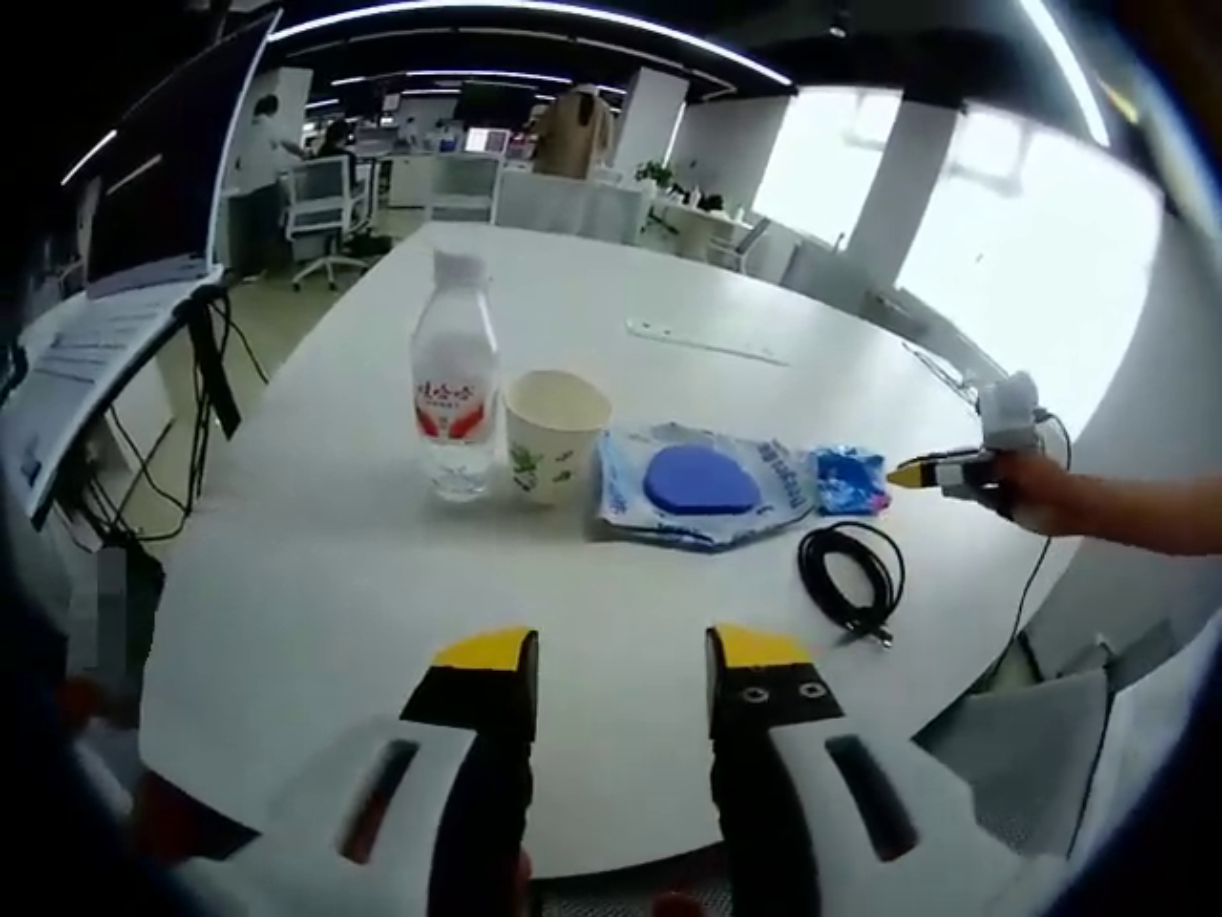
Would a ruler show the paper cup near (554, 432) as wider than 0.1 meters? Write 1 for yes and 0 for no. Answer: 0
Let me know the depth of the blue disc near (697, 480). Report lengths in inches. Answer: around 13.6 inches
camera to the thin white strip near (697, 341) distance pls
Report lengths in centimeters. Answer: around 61.4 centimeters
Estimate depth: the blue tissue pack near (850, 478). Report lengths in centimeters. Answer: around 42.0 centimeters
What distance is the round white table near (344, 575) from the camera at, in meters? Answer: around 0.208 meters
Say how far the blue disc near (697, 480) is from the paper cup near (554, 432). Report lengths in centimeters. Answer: around 15.1 centimeters
